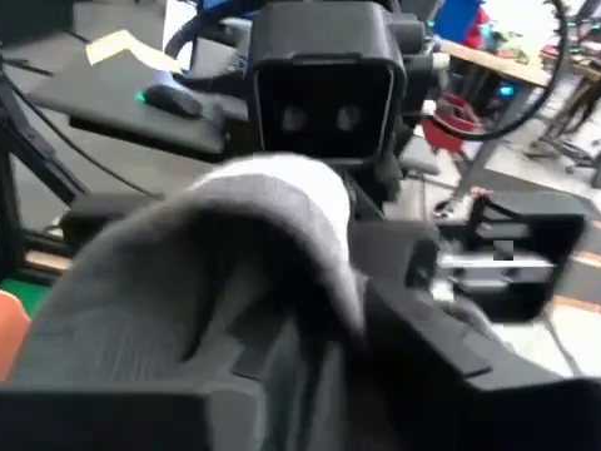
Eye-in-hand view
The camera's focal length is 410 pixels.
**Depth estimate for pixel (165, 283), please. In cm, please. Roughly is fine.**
Estimated at 10 cm.

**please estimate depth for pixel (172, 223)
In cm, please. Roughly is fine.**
9 cm, roughly.

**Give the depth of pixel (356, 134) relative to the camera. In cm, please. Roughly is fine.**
It's 16 cm away.

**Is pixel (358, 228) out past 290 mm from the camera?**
no

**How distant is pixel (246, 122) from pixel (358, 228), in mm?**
My estimate is 656 mm.

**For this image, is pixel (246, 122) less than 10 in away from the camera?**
no

